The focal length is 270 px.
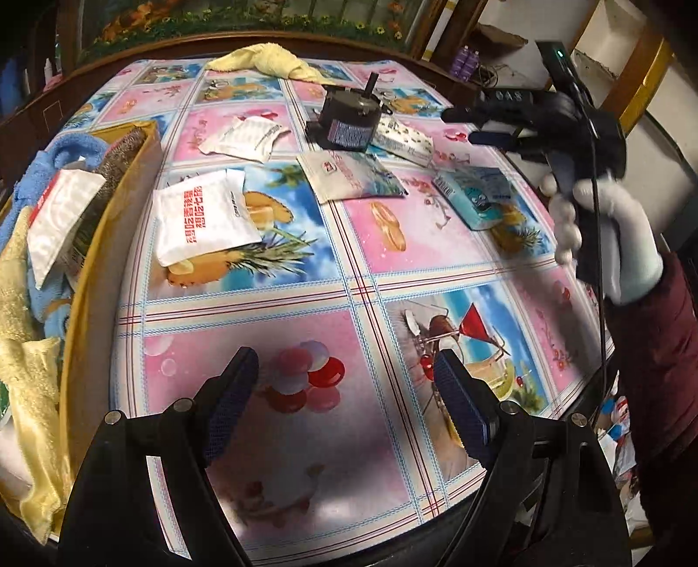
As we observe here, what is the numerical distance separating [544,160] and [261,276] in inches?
11.57

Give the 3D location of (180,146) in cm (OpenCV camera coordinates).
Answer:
(-16.6, -14.0, 20.7)

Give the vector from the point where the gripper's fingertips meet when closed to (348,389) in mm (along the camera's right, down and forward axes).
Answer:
(2, 23, 10)

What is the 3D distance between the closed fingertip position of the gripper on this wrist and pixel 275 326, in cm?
4.5

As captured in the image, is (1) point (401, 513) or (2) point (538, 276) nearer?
(1) point (401, 513)

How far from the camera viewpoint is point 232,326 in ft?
0.463

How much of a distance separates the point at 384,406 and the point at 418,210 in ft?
0.582

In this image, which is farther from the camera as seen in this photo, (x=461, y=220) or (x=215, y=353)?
(x=461, y=220)

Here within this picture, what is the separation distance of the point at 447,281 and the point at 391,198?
0.093 m

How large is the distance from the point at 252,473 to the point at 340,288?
0.402 ft

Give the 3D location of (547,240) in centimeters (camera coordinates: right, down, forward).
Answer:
(27.1, -6.1, 28.4)

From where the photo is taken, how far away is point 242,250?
168mm

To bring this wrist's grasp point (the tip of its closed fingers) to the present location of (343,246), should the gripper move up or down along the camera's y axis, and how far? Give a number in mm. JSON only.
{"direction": "up", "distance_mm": 63}

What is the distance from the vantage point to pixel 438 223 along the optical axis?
0.238 m

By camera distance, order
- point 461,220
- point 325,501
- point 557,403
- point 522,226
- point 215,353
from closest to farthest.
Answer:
1. point 325,501
2. point 215,353
3. point 557,403
4. point 461,220
5. point 522,226

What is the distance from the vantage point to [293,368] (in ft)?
0.456

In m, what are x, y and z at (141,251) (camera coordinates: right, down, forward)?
(-0.141, -0.024, 0.145)

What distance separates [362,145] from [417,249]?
4.99 inches

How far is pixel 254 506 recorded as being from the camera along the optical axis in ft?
0.309

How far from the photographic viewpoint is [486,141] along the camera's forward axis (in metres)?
0.238

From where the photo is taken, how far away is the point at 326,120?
226mm

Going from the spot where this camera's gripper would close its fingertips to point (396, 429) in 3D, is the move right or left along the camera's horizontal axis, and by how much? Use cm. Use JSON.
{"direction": "right", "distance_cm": 2.9}

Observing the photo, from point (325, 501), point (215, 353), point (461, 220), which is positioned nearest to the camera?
point (325, 501)

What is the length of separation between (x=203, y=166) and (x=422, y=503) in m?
0.301

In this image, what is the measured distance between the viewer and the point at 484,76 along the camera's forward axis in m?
1.106

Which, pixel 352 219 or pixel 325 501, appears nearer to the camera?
pixel 325 501

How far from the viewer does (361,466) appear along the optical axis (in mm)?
119
